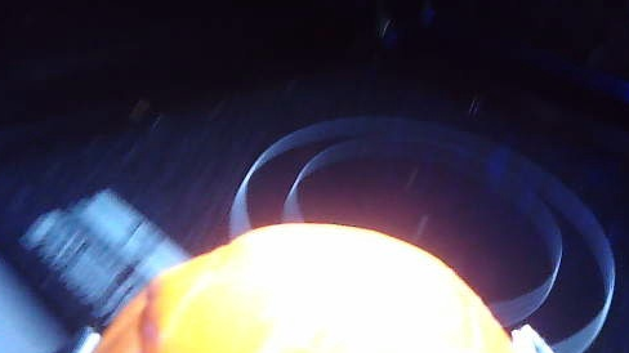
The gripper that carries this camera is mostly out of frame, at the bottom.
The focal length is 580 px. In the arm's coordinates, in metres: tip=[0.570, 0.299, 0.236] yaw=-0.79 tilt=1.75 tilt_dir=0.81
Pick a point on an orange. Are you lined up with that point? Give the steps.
Orange: pixel (317, 330)
Going straight down, the gripper lands at: (308, 336)
Gap right in the image ~ 0.001 m
Gap up in the image ~ -0.018 m
Image right, in the arm's axes = (cos(yaw), sin(yaw)) = (cos(-0.79), sin(-0.79)) = (0.704, -0.710)
Image up, in the arm's axes = (-sin(yaw), cos(yaw)) = (0.710, 0.704)
Move = gap right * image right + gap up * image up = 0.001 * (0.704, -0.710) + (-0.018) * (0.710, 0.704) = (-0.012, -0.013) m
New position = tip + move = (0.570, 0.299) + (-0.012, -0.013) = (0.558, 0.286) m
Distance to move = sqrt((-0.012)**2 + (-0.013)**2) = 0.018 m
Lined up (within 0.02 m)? 0.018 < 0.02, so yes
